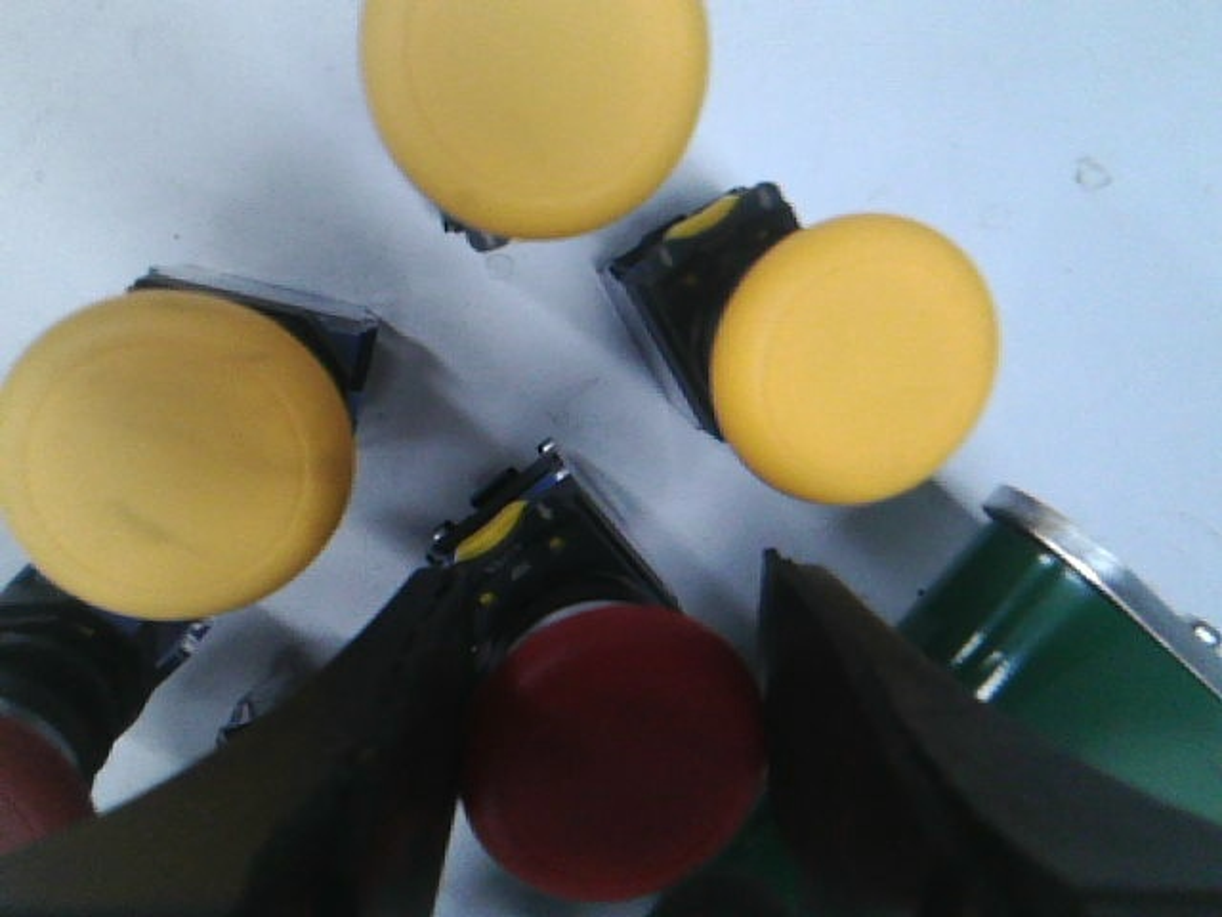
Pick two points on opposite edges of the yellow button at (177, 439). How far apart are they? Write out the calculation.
True size ≈ 3.8 cm
Edges: (177, 293), (177, 618)
Size in pixels = 618 - 293 = 325 px
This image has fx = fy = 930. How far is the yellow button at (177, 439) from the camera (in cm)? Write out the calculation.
Distance from the camera = focal length · true size / size in pixels = 930 · 3.8 / 325 = 10.9 cm
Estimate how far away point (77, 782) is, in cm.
11.7
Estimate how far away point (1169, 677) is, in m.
0.148
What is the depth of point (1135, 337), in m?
0.216
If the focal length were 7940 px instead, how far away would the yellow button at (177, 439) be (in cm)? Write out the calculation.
Distance from the camera = focal length · true size / size in pixels = 7940 · 3.8 / 325 = 92.8 cm
